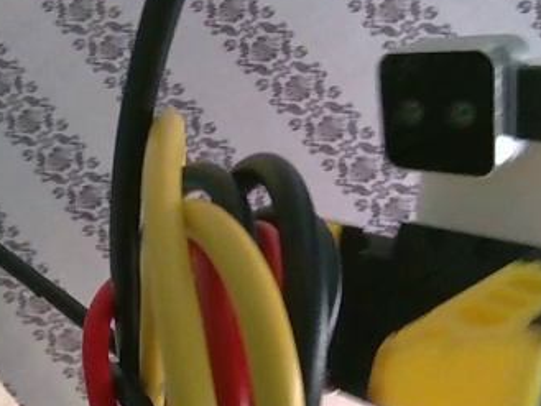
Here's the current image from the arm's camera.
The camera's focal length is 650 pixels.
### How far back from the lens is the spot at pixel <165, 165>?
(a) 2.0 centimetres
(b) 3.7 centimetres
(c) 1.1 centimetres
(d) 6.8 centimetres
d

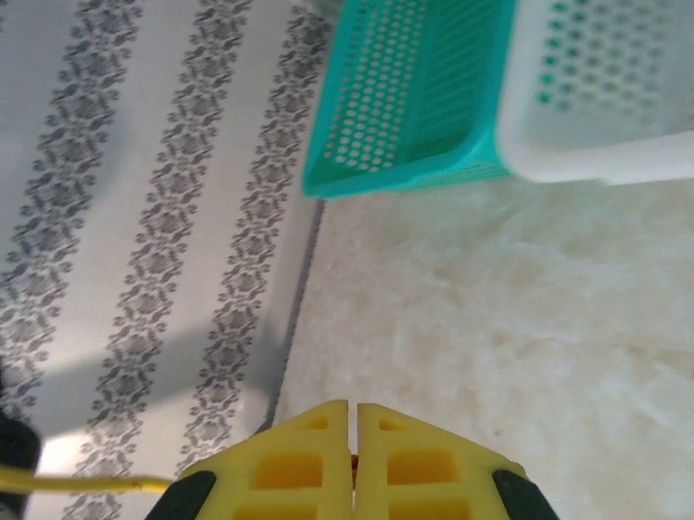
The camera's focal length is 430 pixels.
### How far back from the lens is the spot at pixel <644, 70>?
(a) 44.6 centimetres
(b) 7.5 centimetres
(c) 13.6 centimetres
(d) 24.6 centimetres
d

